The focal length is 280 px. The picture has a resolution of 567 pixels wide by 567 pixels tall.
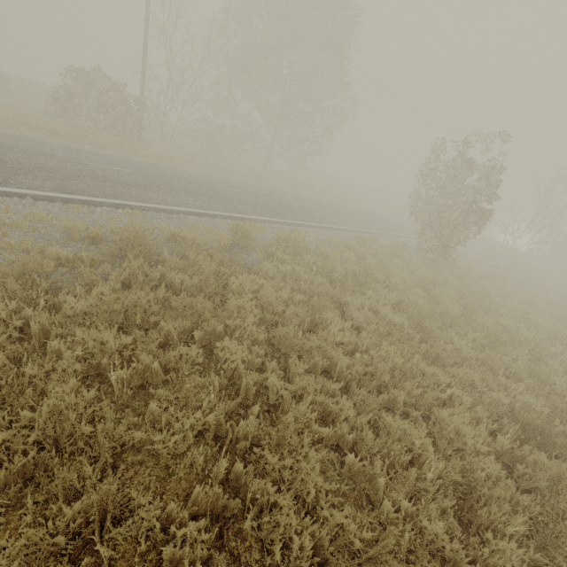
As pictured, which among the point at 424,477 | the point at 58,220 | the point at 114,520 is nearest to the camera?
the point at 114,520

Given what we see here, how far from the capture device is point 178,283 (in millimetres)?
5078

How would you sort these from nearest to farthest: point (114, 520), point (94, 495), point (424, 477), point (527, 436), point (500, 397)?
1. point (94, 495)
2. point (114, 520)
3. point (424, 477)
4. point (527, 436)
5. point (500, 397)

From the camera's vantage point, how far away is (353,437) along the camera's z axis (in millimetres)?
3479

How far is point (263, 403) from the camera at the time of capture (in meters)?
3.82

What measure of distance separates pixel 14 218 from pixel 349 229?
13027 millimetres

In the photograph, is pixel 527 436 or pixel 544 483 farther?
pixel 527 436

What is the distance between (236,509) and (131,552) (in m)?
0.82

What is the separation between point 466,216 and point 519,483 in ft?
37.3

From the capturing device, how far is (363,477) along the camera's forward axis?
3.19m

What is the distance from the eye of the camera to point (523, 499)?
3.39m

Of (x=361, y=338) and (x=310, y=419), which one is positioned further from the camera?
(x=361, y=338)

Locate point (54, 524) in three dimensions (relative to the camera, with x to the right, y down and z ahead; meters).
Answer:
(-1.62, 1.70, 2.00)

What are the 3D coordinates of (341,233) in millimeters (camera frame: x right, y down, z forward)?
(2885, -2488, 14094)

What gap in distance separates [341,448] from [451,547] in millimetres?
1318

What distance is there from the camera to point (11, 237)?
5.08 meters

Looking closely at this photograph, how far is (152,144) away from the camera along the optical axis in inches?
710

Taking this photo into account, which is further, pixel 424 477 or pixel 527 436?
pixel 527 436

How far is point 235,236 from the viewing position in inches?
302

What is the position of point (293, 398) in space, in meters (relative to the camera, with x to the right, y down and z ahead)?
(0.14, 1.53, 3.78)

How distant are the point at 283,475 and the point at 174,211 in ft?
26.6

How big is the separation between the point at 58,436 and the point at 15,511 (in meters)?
0.54
